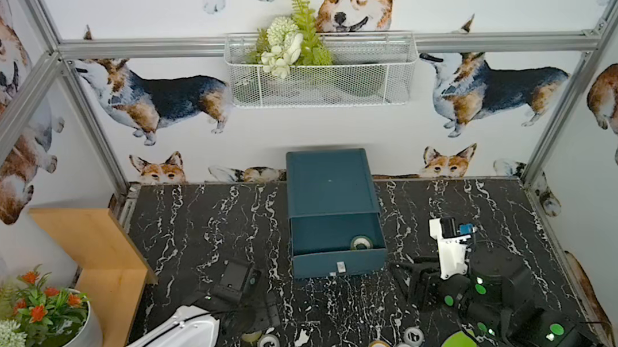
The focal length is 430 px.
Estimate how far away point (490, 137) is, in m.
1.18
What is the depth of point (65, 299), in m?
0.76
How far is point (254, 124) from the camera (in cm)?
113.2
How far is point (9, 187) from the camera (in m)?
0.80
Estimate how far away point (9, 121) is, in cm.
76.6
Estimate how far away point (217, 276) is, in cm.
104.4
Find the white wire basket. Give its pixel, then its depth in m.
(366, 69), 0.863 m
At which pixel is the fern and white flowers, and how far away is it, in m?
(294, 41), 0.791 m
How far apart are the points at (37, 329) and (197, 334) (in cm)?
36.7
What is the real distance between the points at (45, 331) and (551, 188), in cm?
126.3
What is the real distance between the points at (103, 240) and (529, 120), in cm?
108.0
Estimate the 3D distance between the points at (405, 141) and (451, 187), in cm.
19.3
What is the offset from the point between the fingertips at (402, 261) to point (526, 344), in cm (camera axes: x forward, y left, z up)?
-21.2, -10.5, -8.0
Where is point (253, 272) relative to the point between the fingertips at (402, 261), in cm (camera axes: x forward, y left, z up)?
0.1, 25.5, -1.9
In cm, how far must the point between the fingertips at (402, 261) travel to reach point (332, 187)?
26.2
